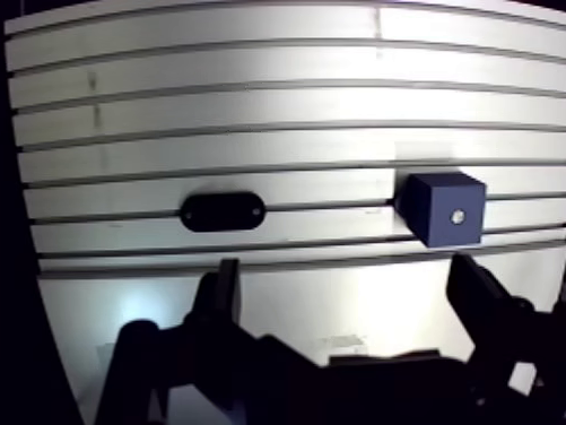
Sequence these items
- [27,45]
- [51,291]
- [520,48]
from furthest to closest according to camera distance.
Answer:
[51,291]
[520,48]
[27,45]

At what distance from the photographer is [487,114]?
51.8cm

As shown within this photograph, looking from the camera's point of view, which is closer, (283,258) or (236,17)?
(236,17)

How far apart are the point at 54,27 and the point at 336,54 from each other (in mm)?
350

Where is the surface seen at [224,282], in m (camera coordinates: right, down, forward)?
(-0.020, 0.023, 0.144)

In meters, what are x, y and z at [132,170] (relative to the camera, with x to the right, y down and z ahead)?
(-0.184, -0.052, 0.508)

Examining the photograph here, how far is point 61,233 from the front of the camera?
0.524 m

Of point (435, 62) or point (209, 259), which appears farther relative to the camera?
point (209, 259)

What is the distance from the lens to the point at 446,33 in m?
0.484

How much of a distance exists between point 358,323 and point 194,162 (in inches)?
12.15

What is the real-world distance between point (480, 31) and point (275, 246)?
39.2 centimetres

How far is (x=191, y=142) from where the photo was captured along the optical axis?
1.654 ft

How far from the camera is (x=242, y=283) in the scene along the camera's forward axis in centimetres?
54.8

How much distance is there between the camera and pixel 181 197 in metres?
0.524

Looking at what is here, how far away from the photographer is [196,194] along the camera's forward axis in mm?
524

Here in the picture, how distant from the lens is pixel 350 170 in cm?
52.8

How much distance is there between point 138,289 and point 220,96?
270mm

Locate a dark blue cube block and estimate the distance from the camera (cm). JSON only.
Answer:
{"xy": [444, 208], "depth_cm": 47.7}

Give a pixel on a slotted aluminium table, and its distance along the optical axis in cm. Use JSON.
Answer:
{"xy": [245, 68], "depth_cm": 48.3}
